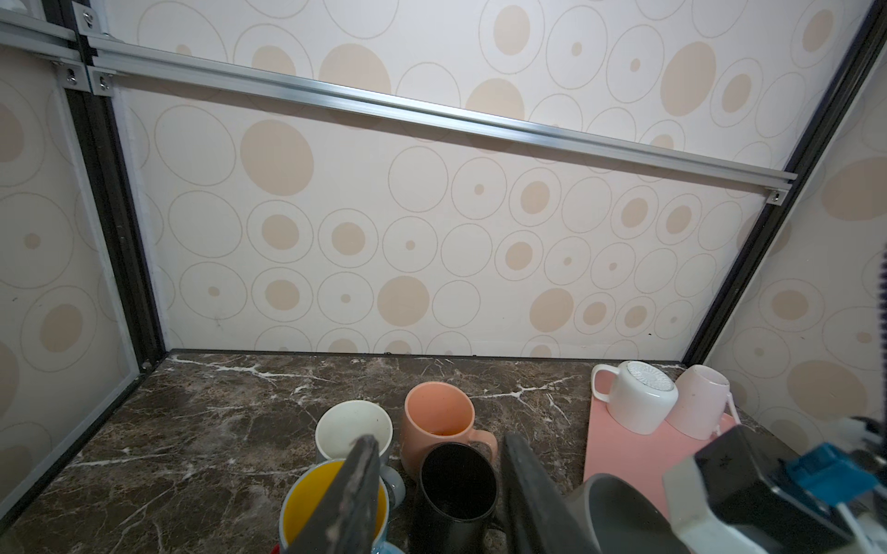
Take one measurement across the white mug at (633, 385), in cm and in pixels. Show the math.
Physical span: about 11.0 cm
Edges: (613, 417), (648, 364)
Span in pixels = sqrt((648 - 613)^2 + (417 - 364)^2) = 64 px
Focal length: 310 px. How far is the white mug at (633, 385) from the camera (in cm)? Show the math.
Depth = focal length * physical span / span in pixels = 310 * 11.0 / 64 = 53.3 cm
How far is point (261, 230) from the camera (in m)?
0.53
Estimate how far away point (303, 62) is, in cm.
44.4
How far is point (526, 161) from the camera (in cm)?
55.8
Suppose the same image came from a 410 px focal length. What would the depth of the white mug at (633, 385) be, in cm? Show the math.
Depth = focal length * physical span / span in pixels = 410 * 11.0 / 64 = 70.5 cm
